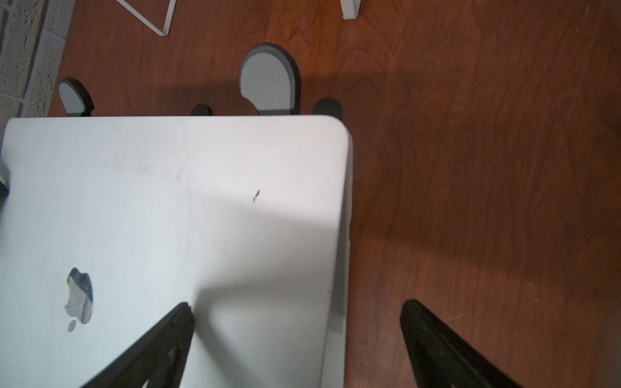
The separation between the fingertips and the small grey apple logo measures 138 millimeters.
